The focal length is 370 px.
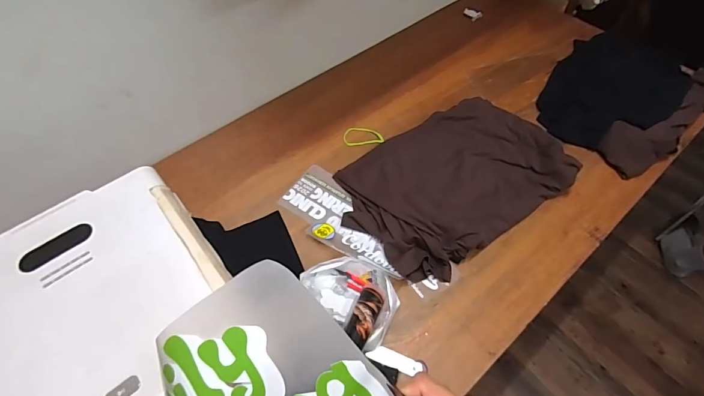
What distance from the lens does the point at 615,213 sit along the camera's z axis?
0.885 meters

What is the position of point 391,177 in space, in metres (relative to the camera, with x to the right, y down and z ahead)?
(0.098, -0.049, 0.908)

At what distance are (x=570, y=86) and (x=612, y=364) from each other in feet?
3.613

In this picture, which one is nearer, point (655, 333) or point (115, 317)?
point (115, 317)

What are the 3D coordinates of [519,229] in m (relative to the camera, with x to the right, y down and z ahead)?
(0.394, 0.074, 0.871)

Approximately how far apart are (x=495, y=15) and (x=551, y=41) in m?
0.220

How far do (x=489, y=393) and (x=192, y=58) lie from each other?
1.485 metres

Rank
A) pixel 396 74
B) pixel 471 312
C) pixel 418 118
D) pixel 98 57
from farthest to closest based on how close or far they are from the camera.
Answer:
pixel 396 74 → pixel 418 118 → pixel 98 57 → pixel 471 312

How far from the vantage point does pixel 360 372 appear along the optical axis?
244 millimetres

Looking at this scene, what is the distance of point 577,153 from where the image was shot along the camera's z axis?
969 mm

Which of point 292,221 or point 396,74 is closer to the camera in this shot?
point 292,221

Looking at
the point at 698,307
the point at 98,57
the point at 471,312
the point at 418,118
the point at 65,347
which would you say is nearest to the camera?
the point at 65,347

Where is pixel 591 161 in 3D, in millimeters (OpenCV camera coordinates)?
(621, -94, 959)

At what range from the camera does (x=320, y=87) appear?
1.207 metres

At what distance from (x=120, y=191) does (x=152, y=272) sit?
21.1 cm

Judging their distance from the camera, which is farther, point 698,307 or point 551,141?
point 698,307

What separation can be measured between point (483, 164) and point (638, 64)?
54.2cm

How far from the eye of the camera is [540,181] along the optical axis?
0.905 metres

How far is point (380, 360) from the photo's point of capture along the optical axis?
0.708 m

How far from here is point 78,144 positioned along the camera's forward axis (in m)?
0.884

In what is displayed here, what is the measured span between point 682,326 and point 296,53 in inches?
71.33

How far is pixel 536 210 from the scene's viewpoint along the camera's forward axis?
0.897 meters

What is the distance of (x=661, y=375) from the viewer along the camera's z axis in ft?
4.637
